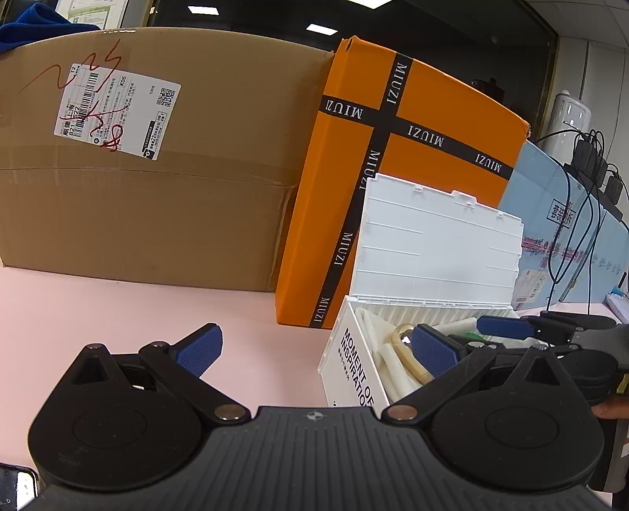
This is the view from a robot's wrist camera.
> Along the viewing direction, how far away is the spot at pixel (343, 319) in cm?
23.3 centimetres
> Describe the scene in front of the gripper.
Several boxes stand on a pale pink surface, including a large brown one, an orange one with black bands and a light blue one on the right. In front of them is an open white container with various items inside. Black cables hang at the right, and a dark window is behind the boxes.
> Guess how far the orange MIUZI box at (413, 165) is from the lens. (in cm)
23.7 centimetres
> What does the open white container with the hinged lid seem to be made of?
White plastic
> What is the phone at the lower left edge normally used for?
It is normally used for making calls, sending messages and running apps.
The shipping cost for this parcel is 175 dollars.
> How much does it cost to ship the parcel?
175 dollars
